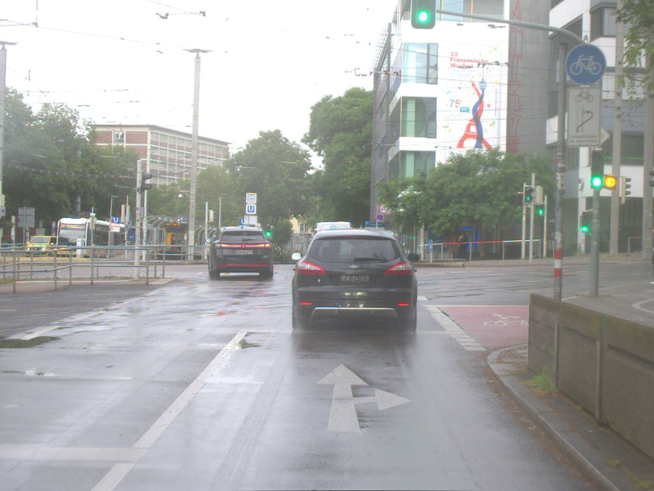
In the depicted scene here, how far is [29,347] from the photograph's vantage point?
15945 mm

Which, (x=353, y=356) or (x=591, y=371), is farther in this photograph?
(x=353, y=356)

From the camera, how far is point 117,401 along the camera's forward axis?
1142 cm

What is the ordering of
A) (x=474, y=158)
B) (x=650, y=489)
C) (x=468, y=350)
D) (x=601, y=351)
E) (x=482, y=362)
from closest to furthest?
(x=650, y=489) → (x=601, y=351) → (x=482, y=362) → (x=468, y=350) → (x=474, y=158)

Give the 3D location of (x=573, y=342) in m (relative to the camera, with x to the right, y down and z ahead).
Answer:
(2.10, 0.82, 11.94)

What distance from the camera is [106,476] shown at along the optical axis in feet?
26.4

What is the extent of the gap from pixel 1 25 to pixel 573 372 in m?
20.2

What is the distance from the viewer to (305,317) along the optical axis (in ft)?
63.6

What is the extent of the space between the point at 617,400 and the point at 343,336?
8.87 metres

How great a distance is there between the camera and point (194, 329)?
19.5 m

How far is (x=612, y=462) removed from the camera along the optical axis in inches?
332

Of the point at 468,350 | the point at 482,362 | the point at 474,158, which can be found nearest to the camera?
the point at 482,362

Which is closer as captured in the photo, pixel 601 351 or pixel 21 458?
pixel 21 458

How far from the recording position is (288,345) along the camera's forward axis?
18780mm

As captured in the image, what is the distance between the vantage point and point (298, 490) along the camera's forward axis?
26.0ft

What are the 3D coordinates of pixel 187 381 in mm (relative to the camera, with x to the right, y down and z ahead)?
(-1296, 1258, 13029)

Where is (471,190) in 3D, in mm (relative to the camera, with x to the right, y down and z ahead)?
(7512, -2843, 72765)

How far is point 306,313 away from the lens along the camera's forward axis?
1924cm

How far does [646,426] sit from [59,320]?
523 inches

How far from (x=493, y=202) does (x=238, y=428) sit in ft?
212

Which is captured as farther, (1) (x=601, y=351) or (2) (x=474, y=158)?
(2) (x=474, y=158)

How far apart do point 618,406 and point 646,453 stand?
3.86 feet

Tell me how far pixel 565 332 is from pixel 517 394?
2.33ft
